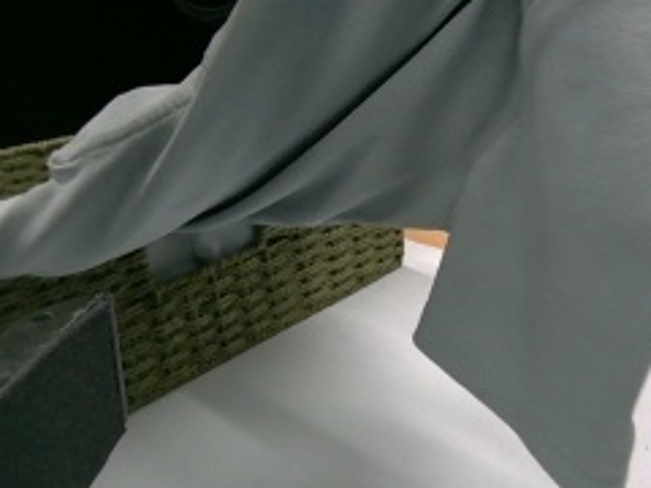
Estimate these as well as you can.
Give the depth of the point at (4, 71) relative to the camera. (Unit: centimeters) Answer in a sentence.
The camera sees the point at (4, 71) at a depth of 112.2 centimeters.

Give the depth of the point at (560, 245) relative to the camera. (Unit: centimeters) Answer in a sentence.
The camera sees the point at (560, 245) at a depth of 16.2 centimeters.

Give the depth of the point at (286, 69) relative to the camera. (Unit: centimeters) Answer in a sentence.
The camera sees the point at (286, 69) at a depth of 21.3 centimeters.

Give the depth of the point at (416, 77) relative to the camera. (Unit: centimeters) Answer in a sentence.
The camera sees the point at (416, 77) at a depth of 21.2 centimeters.

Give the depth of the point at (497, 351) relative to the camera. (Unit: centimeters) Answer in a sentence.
The camera sees the point at (497, 351) at a depth of 20.6 centimeters.

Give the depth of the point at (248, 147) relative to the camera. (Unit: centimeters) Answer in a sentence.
The camera sees the point at (248, 147) at a depth of 22.9 centimeters.

